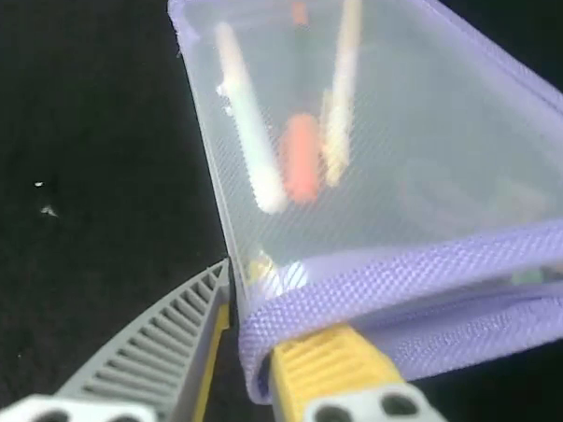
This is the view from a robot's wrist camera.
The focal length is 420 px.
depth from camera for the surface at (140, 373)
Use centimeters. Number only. 7.5
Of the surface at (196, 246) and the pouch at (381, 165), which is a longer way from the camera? surface at (196, 246)
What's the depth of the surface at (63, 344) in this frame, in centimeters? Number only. 26.2
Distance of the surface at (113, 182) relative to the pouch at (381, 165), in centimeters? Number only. 16.3
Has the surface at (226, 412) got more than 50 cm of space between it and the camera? Nope
